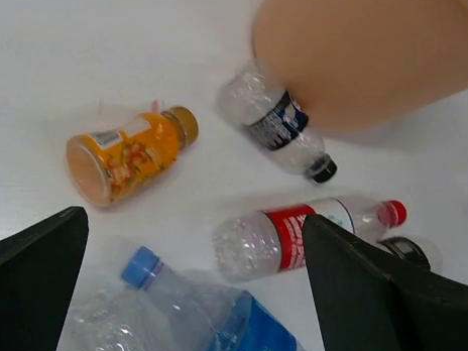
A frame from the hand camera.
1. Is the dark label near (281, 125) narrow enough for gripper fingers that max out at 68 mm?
Yes
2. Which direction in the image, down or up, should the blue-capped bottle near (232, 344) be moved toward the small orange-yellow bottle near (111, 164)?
Up
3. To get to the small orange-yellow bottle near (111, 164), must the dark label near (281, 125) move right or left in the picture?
Left
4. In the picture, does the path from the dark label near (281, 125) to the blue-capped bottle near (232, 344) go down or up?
Down
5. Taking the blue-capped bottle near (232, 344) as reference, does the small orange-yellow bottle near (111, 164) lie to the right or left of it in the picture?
Left
